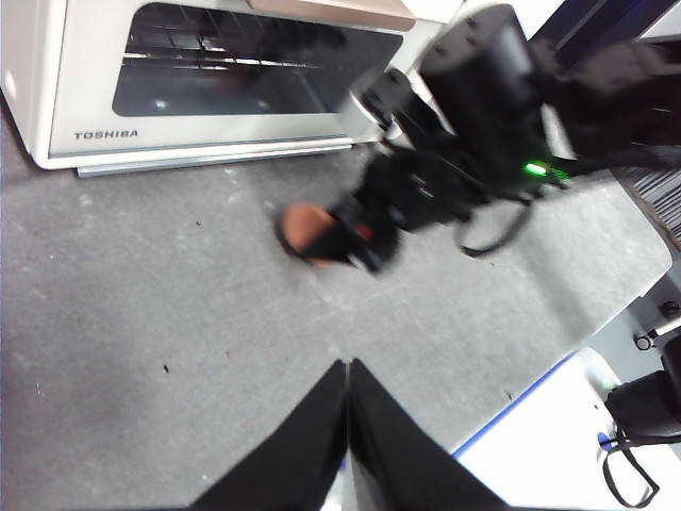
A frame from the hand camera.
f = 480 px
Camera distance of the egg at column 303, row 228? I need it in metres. Roughly 0.412 metres from the viewpoint.
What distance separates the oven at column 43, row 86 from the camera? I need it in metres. Roughly 0.262 metres.
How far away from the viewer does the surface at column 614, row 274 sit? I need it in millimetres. Roughly 733 millimetres.
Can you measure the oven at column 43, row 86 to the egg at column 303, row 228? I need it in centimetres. Somewhere around 20.7 centimetres.
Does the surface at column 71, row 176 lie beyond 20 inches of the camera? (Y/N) N
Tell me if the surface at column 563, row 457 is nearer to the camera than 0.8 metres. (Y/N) Y
